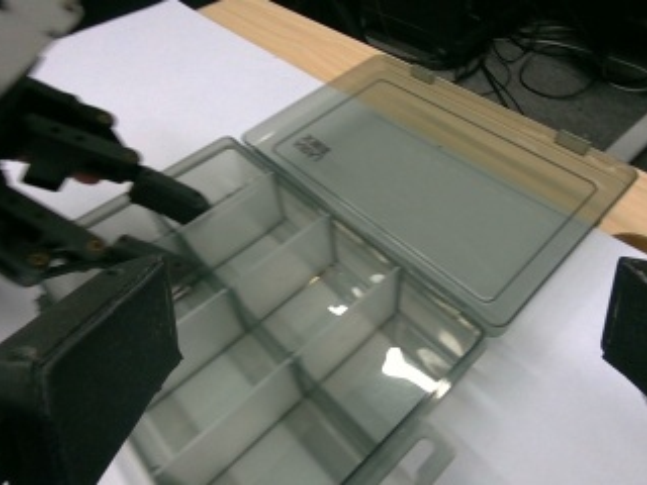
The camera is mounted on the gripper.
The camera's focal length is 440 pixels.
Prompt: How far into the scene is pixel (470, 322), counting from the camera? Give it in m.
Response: about 0.185m

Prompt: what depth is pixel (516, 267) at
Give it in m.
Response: about 0.210m

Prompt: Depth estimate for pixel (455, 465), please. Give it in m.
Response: about 0.185m

